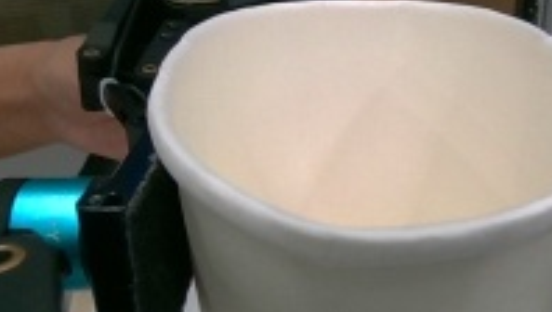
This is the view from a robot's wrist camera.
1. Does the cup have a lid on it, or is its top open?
The cup's top is open, with no lid on it.
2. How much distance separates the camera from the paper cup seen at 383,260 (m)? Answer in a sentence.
The depth is 0.060 m.
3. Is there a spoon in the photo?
No, there isn't.
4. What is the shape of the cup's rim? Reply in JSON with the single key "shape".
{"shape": "round"}
